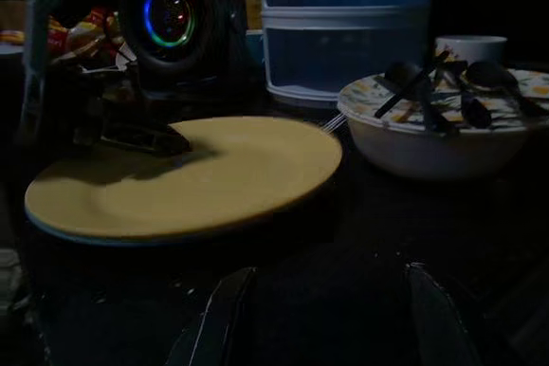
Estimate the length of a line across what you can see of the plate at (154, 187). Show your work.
Physical span ≈ 20.0 cm
Edge pixels: (25, 212), (342, 151)
Span in the image = √((342 − 25)² + (212 − 151)²) = 323 px
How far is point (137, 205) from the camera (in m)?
0.25
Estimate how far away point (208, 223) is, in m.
0.20
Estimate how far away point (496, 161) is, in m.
0.26
